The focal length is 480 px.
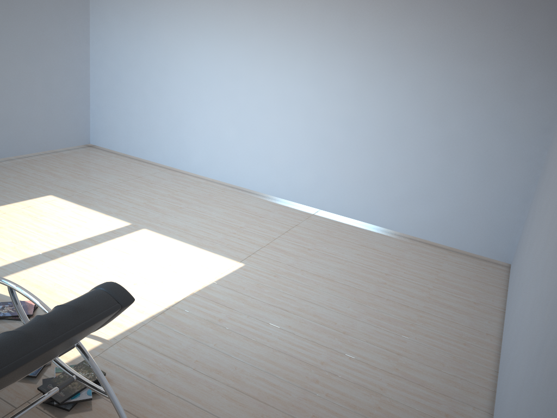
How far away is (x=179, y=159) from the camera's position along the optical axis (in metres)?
6.98

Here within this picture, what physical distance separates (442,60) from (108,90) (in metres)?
4.82

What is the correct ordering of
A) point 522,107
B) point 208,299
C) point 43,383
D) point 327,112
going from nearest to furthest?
point 43,383 < point 208,299 < point 522,107 < point 327,112

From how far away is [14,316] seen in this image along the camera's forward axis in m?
3.30

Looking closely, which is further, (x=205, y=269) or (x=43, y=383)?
(x=205, y=269)

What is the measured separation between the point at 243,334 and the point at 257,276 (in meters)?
0.92

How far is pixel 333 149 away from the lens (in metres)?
5.87

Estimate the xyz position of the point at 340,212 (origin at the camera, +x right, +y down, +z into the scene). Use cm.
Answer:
(78, 4, 603)

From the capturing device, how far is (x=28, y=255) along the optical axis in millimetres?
4153

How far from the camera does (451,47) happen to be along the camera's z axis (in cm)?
500

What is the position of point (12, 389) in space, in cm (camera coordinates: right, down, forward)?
(-149, 101, 271)

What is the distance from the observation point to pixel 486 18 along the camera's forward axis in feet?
15.7

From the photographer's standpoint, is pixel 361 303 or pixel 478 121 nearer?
pixel 361 303

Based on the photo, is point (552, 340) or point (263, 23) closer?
point (552, 340)

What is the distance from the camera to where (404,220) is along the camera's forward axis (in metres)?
5.69

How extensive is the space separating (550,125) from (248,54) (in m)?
3.51

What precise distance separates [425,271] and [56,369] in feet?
11.4

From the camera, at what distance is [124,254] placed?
439 cm

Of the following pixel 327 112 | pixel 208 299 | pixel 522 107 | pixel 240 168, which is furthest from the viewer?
pixel 240 168

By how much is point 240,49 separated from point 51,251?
338 cm

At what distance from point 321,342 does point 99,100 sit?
18.4 feet

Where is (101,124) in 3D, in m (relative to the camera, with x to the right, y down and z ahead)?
(-2.74, -1.32, 7.50)

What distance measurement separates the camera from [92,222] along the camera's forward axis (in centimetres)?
496
